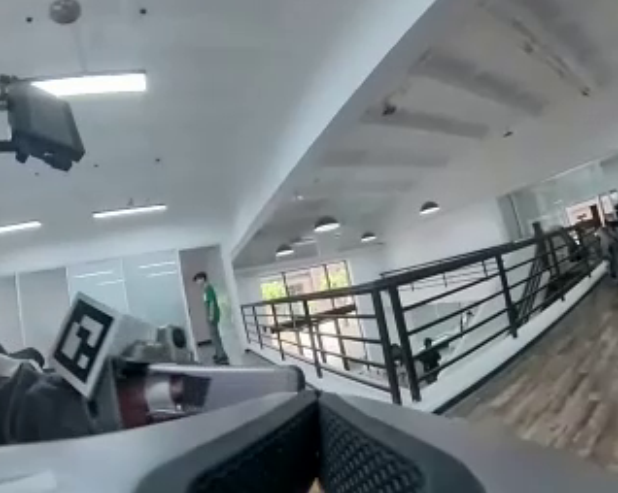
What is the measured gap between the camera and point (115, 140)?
3817 millimetres

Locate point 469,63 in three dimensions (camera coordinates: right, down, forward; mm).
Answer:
(2155, -2510, 3294)

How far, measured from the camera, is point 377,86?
5.317 ft

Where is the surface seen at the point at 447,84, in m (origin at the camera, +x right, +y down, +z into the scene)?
(2.027, -2.403, 3.748)

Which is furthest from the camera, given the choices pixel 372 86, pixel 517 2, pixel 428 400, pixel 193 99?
pixel 193 99

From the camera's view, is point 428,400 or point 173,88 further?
point 173,88

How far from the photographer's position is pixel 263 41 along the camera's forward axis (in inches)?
107.74

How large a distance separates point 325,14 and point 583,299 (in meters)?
4.486

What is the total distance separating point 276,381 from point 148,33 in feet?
10.992

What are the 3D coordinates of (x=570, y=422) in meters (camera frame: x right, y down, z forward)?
(1.412, 0.963, 1.115)

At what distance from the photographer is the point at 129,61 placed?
8.266 feet

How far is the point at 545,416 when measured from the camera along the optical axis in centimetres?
127.0

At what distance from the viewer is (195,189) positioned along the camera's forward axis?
5.889 m

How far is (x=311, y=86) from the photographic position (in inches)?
86.72

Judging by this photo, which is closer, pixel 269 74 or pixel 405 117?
pixel 269 74

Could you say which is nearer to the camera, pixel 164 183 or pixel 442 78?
pixel 442 78

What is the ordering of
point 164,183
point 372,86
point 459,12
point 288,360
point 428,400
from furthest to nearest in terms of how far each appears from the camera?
point 164,183 → point 288,360 → point 428,400 → point 372,86 → point 459,12

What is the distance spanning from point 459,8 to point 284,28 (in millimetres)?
2042

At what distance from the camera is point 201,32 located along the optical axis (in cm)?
243.5

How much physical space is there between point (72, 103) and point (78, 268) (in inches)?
132.89

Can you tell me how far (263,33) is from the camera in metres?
2.634

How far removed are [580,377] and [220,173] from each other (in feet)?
19.695

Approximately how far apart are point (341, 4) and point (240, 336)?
574.5 centimetres
